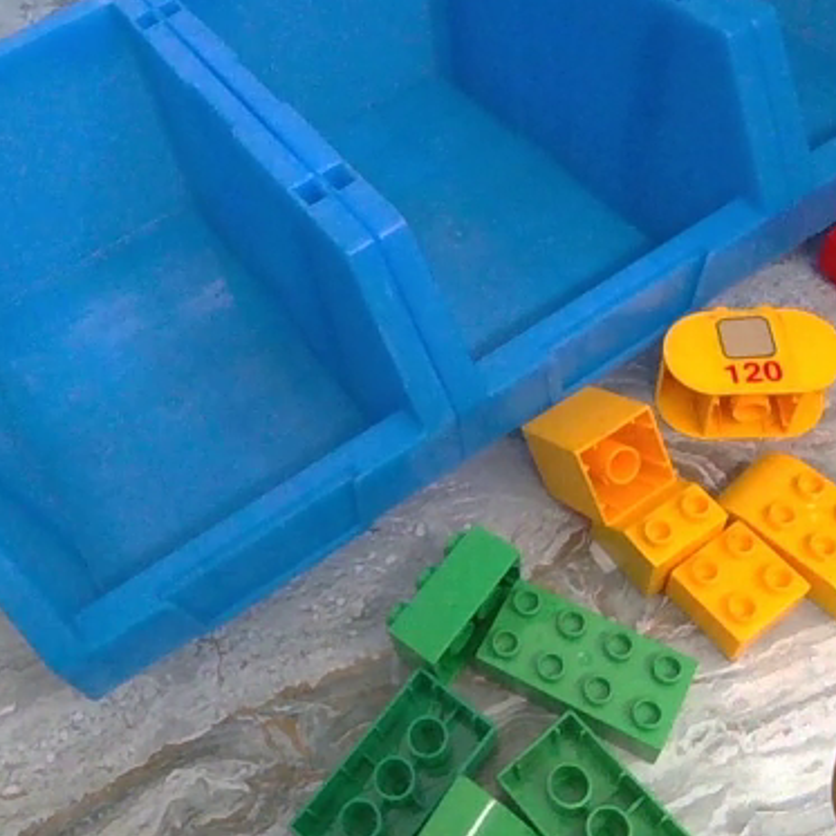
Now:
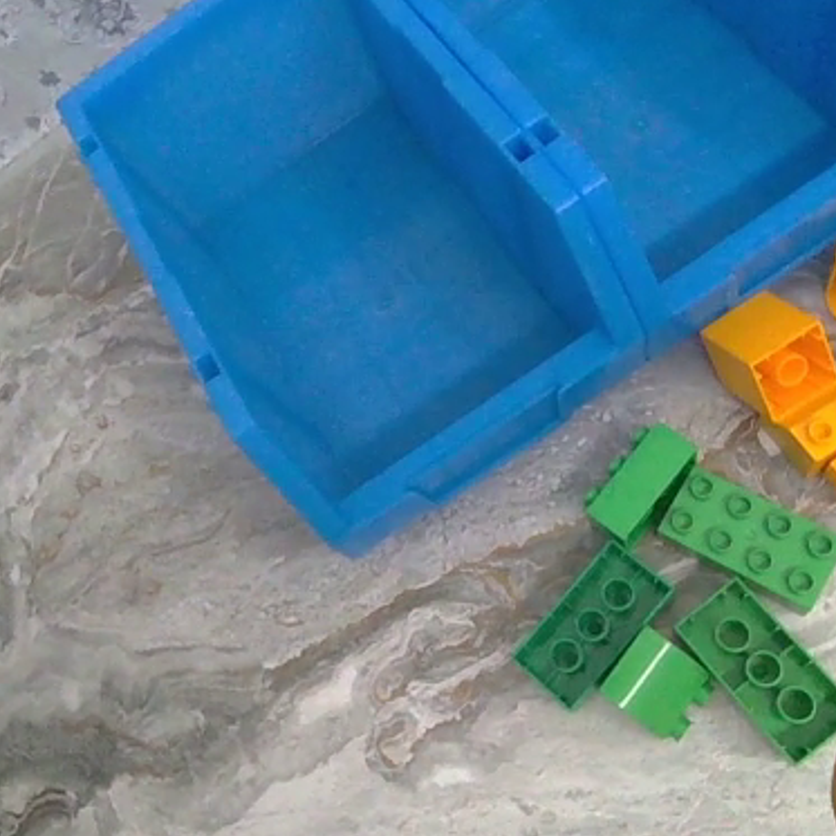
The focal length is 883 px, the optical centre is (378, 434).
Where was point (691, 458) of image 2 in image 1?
[513, 567]
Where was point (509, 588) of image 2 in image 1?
[297, 740]
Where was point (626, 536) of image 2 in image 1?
[437, 661]
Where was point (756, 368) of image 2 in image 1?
[583, 457]
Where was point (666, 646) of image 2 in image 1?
[490, 805]
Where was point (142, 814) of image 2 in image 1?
out of view
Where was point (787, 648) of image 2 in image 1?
[636, 802]
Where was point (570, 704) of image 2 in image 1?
out of view
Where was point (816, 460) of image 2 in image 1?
[656, 566]
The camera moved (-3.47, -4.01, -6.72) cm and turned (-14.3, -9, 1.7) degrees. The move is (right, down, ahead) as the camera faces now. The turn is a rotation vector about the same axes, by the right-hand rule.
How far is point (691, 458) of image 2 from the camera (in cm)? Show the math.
In image 1: (513, 567)
Lens distortion: small
With the camera's turn undone = (513, 567) rotated by (14.3, 9, -1.7) degrees = (660, 339)
Disparity in y = 339 − 458 = -119 px
Pixels from centre = 339 − 434 = -95 px
Depth = (focal length × move down − pixels from centre × move ahead) ÷ disparity = (883 × (-4.01) − (-95) × (-6.72)) ÷ (-119) = (-3540.83 − 638.4) ÷ (-119) = -4179.23 ÷ (-119) = 35.1 cm
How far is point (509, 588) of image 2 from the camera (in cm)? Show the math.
In image 1: (297, 740)
Lens distortion: small
With the camera's turn undone = (297, 740) rotated by (14.3, 9, -1.7) degrees = (443, 508)
Disparity in y = 508 − 588 = -80 px
Pixels from centre = 508 − 434 = 74 px
Depth = (focal length × move down − pixels from centre × move ahead) ÷ disparity = (883 × (-4.01) − 74 × (-6.72)) ÷ (-80) = (-3540.83 − (-497.28)) ÷ (-80) = -3043.55 ÷ (-80) = 38.0 cm
